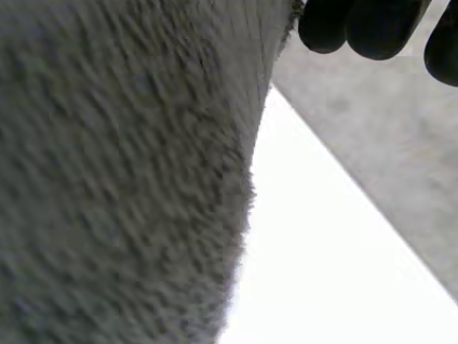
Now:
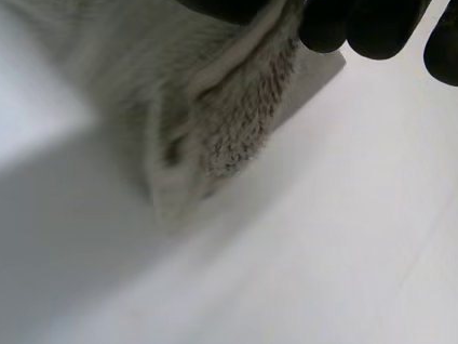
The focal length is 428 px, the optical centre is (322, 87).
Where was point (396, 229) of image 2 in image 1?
out of view
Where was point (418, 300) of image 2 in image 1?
out of view
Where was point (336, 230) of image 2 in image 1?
out of view
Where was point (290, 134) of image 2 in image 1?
out of view
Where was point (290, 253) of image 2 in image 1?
out of view
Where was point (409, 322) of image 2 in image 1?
out of view
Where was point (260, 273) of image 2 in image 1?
out of view
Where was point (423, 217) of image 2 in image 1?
out of view
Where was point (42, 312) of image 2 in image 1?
out of view
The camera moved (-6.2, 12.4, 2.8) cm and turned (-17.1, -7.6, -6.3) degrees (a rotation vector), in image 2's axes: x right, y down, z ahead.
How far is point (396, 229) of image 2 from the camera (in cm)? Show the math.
Match in image 1: out of view, so can't triangulate
Depth: about 35.8 cm
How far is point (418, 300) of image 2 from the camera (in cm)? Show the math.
Match in image 1: out of view, so can't triangulate
Depth: about 34.4 cm
